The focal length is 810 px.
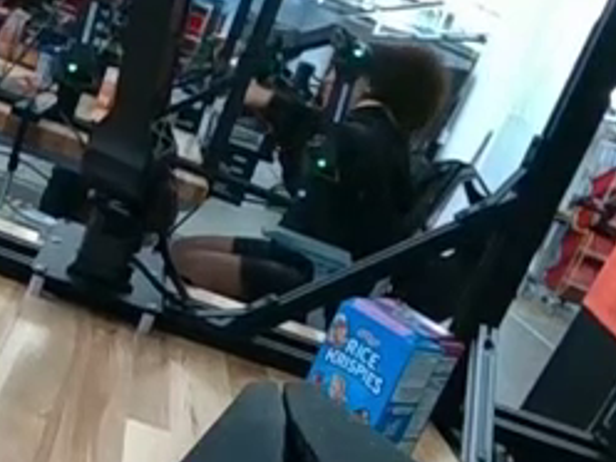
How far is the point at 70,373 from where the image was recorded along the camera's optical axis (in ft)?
1.92

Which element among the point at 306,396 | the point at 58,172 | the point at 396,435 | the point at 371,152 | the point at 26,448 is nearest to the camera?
the point at 306,396

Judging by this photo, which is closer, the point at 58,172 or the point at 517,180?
the point at 517,180

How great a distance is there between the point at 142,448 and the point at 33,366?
0.375 feet

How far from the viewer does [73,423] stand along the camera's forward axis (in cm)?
51.7

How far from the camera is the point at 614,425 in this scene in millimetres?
904

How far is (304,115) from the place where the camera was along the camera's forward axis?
221.1cm

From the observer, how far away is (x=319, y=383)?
0.62 m

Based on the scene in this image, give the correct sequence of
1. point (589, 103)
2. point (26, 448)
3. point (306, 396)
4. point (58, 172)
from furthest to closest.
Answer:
point (58, 172) > point (589, 103) > point (26, 448) > point (306, 396)

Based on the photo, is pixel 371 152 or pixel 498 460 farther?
pixel 371 152

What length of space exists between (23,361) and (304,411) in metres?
0.53

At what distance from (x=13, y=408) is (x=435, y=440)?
0.43 m

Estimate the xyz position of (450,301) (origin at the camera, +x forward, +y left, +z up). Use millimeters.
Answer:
(844, -143, -74)

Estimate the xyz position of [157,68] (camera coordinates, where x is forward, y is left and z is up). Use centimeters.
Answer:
(67.1, 12.7, 13.5)

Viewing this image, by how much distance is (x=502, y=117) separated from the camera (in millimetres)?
4990

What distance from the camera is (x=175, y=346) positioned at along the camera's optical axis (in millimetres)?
729

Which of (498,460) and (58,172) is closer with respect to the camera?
(498,460)

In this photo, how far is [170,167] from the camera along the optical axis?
733 millimetres

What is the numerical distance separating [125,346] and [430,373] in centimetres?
25.9

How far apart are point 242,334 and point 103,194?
18.9 centimetres

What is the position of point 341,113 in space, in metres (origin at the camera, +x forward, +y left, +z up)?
(1.941, -0.072, 0.275)

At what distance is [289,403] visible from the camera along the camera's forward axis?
9.7 centimetres

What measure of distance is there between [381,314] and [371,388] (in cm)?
5.7
